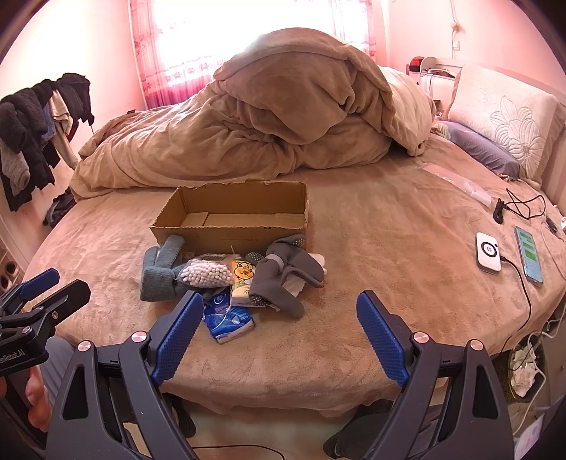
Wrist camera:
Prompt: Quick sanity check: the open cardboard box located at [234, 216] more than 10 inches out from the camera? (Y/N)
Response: Y

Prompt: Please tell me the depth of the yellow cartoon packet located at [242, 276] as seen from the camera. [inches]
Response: Approx. 10.8 inches

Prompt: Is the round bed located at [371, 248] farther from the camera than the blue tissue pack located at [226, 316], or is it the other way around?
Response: The round bed

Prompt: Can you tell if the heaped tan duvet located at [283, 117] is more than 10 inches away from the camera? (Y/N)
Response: Y

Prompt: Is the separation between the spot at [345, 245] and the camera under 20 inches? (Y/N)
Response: Y

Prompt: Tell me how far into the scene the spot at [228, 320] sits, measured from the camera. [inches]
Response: Approx. 9.9 inches

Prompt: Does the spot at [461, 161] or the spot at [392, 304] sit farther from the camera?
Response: The spot at [461, 161]

